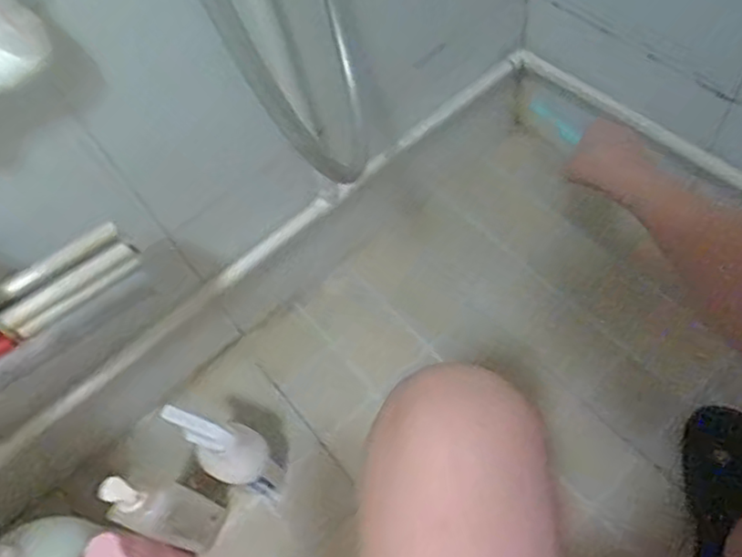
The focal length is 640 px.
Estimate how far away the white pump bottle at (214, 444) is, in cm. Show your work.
Opposite edges: (163, 406), (278, 494)
Real span ≈ 17.8 cm
Apparent span = √((278 - 163)² + (494 - 406)²) = 145 px
Depth = focal length · real span / apparent span = 640 · 17.8 / 145 = 78.6 cm
